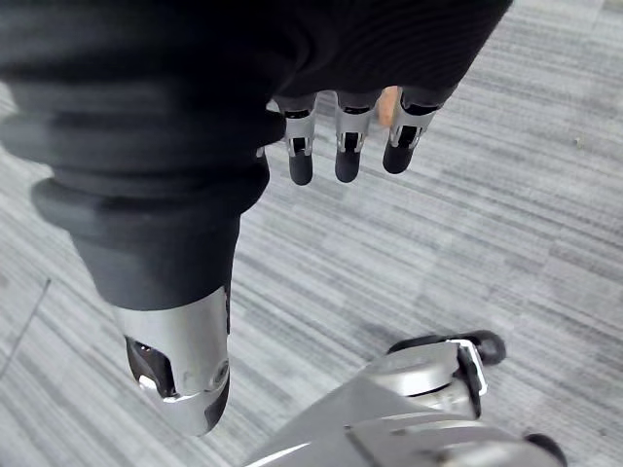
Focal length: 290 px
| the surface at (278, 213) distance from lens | 26.4in |
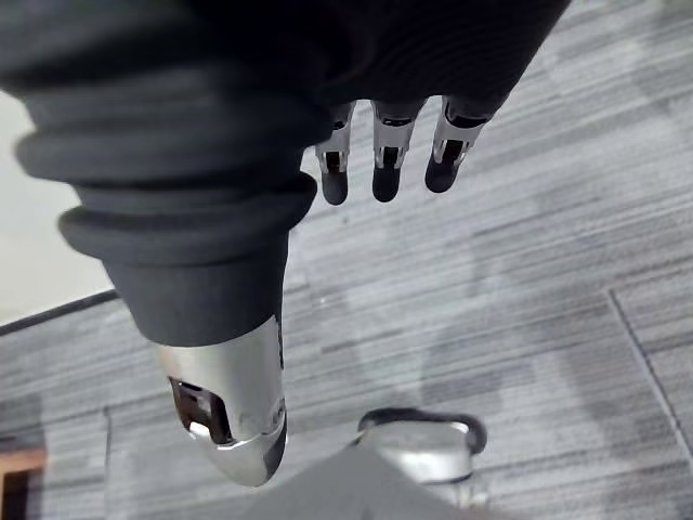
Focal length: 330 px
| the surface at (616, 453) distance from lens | 17.7in |
